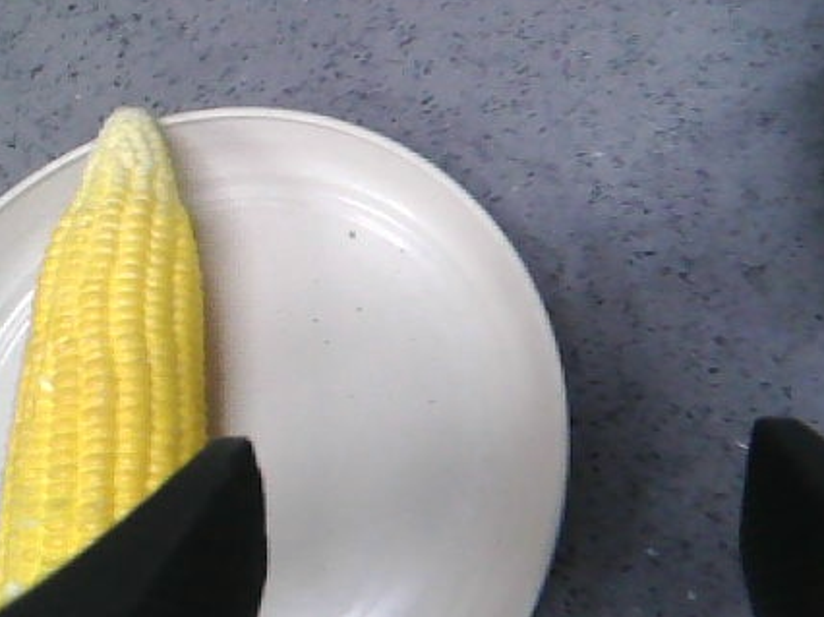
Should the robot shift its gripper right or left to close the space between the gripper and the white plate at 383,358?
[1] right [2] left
[2]
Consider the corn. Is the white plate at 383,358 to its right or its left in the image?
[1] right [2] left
[1]
